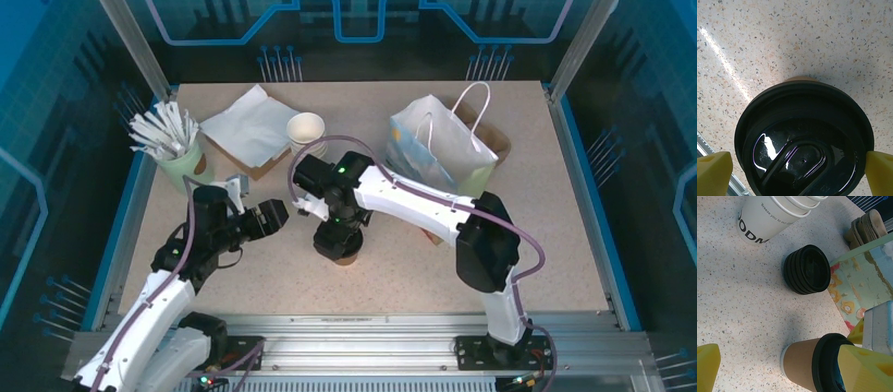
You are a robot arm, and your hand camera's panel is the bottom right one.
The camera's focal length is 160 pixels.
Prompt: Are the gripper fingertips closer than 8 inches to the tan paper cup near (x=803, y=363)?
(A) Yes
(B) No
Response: A

